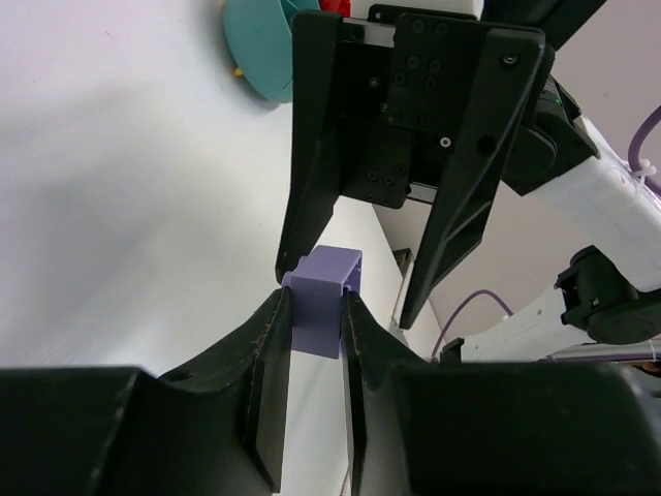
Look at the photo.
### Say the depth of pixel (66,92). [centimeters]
29.9

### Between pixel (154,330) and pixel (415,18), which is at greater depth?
pixel (154,330)

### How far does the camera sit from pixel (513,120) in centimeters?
16.3

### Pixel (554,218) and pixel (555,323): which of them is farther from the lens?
pixel (554,218)

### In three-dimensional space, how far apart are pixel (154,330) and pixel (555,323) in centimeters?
42.3

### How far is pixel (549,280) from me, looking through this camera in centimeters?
82.7

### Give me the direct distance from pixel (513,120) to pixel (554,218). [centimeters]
69.9

